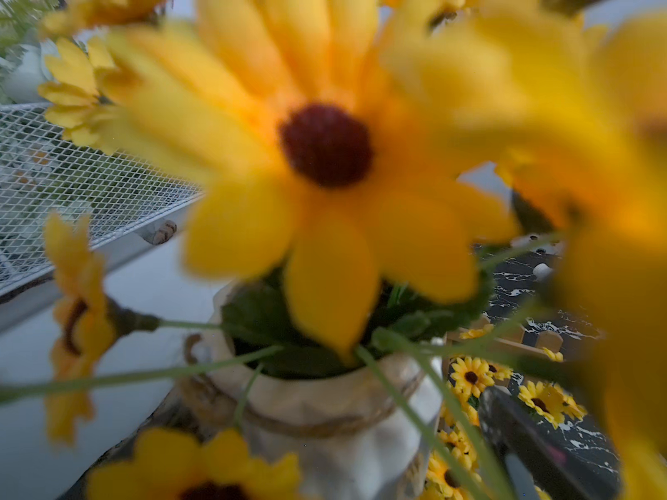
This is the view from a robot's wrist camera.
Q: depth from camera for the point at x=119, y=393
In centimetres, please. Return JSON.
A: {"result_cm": 39.5}
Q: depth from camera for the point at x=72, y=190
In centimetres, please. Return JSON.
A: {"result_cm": 22.8}
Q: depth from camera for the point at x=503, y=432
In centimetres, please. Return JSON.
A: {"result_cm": 8.2}
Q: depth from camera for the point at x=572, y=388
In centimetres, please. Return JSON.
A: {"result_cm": 5.5}
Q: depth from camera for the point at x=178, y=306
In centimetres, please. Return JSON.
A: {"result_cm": 45.1}
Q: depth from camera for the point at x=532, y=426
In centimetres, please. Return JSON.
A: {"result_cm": 7.3}
